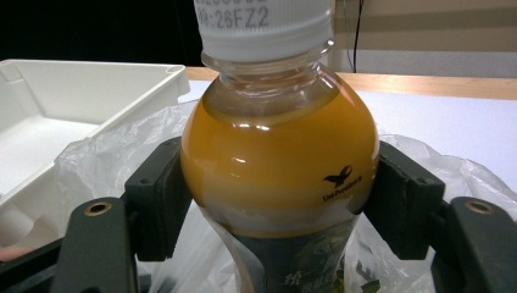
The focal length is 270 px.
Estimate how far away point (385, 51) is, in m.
1.48
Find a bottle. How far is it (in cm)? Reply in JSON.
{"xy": [281, 138], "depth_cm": 6.6}
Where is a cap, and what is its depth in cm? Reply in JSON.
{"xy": [254, 31], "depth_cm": 6.0}
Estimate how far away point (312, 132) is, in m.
0.07
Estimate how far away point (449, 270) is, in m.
0.07
